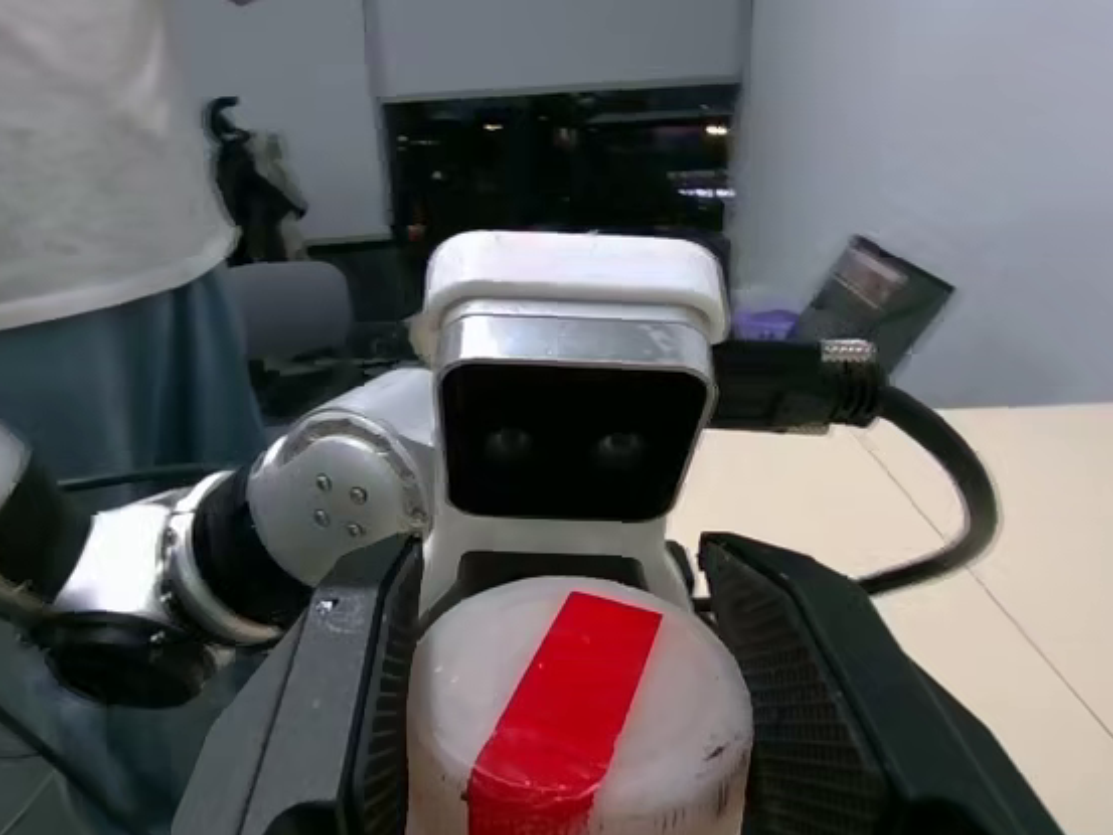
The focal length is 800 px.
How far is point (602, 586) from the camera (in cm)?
9.9
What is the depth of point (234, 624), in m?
0.28
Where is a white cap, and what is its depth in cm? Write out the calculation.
Position in the image: (580, 715)
Edges: (408, 766), (744, 770)
Size in pixels = sqrt((744 - 408)^2 + (770 - 766)^2) = 336 px
True size ≈ 3.3 cm
Distance = focal length * true size / size in pixels = 800 * 3.3 / 336 = 7.9 cm
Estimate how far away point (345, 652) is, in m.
0.07
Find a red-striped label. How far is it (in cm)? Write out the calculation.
Position in the image: (544, 759)
Edges: (496, 727), (610, 762)
Size in pixels = sqrt((610 - 496)^2 + (762 - 727)^2) = 119 px
True size ≈ 1.1 cm
Distance = focal length * true size / size in pixels = 800 * 1.1 / 119 = 7.4 cm
